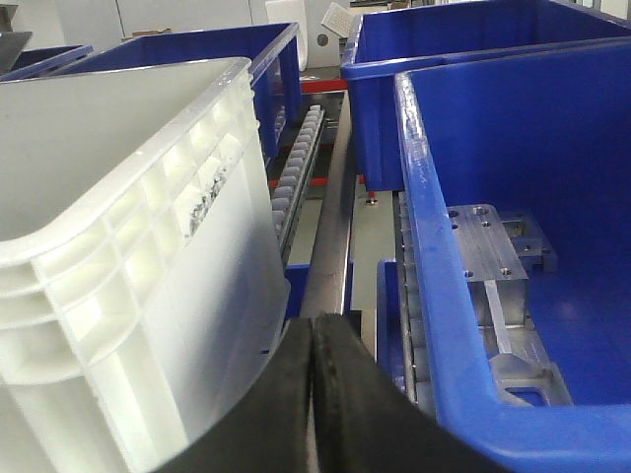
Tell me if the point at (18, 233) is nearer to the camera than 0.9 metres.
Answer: yes
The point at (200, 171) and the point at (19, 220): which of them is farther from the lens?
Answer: point at (19, 220)
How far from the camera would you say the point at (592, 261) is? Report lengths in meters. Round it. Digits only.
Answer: 0.48
